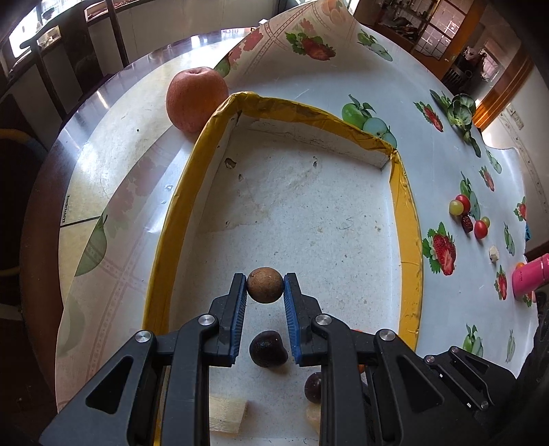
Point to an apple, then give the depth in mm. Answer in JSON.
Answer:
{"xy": [196, 100], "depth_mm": 165}

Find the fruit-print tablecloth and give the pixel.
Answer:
(446,309)

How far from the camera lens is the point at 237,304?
8.8 cm

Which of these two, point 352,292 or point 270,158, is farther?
point 270,158

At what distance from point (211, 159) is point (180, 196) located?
53 mm

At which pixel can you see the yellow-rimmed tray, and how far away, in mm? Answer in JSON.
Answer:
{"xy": [408, 220], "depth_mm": 162}

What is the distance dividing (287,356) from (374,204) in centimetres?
16.5

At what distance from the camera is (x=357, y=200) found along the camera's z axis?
19.6 cm

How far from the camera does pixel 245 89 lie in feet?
0.764

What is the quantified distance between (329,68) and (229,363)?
36.7 centimetres

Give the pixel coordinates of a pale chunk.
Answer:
(493, 254)

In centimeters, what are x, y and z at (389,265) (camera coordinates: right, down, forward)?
(12.0, 3.8, 17.4)

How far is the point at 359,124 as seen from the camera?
23.9 cm

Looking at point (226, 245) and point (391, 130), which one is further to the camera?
point (391, 130)

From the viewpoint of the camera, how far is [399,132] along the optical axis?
0.800ft

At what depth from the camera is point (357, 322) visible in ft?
0.496

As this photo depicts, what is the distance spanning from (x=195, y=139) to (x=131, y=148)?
102mm

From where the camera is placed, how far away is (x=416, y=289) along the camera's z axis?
5.28 inches

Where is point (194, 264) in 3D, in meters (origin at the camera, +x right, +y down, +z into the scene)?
(-0.052, 0.030, 0.151)

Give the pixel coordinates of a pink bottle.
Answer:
[530, 276]

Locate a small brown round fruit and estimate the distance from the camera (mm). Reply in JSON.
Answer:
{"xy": [265, 285], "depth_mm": 108}

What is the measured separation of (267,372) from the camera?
12.9 centimetres

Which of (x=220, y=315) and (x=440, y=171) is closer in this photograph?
(x=220, y=315)
